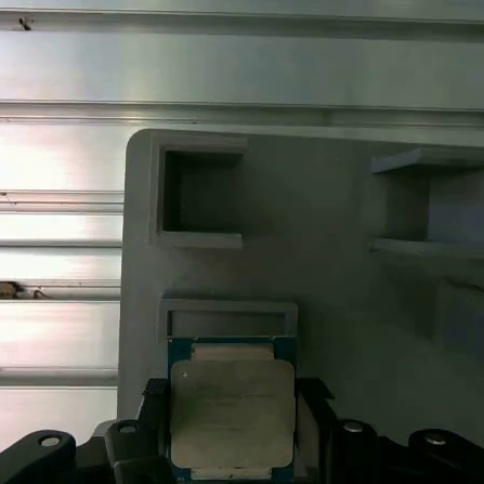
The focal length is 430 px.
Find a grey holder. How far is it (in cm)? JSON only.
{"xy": [443, 196], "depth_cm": 17.8}
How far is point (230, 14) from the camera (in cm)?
18.9
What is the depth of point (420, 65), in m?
0.19
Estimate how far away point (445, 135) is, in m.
0.20
